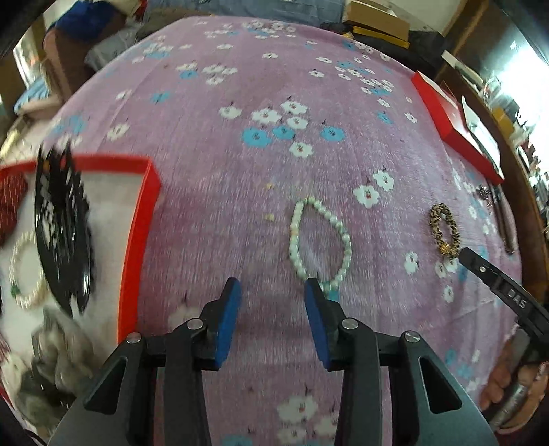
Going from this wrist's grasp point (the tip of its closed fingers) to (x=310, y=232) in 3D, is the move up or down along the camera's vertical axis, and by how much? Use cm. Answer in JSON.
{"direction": "up", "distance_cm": 3.3}

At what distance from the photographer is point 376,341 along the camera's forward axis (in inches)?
2.45

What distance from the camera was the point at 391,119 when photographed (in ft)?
0.749

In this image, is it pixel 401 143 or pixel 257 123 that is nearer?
pixel 257 123

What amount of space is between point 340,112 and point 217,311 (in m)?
0.231

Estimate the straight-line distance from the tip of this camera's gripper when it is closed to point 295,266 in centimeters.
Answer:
2.0

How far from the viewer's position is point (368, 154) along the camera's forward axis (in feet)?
0.624

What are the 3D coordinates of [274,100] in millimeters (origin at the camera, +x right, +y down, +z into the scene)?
(1, -136, 194)

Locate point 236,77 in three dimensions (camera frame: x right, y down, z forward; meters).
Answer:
(-0.044, -0.182, 0.201)

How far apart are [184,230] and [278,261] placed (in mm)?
66

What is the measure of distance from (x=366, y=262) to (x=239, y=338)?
106 mm

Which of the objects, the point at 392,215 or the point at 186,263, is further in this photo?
the point at 392,215

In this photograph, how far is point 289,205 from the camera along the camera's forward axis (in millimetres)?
153

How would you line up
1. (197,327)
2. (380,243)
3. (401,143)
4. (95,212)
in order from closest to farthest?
(197,327) < (95,212) < (380,243) < (401,143)

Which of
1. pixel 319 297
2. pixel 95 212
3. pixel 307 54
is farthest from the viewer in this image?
pixel 307 54

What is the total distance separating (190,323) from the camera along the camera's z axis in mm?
76

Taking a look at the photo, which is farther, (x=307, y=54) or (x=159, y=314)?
(x=307, y=54)

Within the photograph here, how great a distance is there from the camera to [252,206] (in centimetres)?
14.8

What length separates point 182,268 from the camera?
125 millimetres

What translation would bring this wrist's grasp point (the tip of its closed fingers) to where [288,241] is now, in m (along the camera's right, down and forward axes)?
(0.011, -0.026, 0.013)

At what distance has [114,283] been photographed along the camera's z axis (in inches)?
4.21

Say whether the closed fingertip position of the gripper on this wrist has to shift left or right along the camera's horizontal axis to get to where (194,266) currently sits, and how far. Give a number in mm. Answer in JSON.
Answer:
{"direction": "left", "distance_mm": 50}

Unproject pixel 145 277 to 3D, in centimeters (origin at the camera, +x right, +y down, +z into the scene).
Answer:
(-8.4, 3.2, 11.8)

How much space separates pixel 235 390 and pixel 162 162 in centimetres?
17.5

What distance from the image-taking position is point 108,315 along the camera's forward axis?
0.323ft

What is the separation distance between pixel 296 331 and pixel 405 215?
0.144 meters

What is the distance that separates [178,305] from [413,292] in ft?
0.604
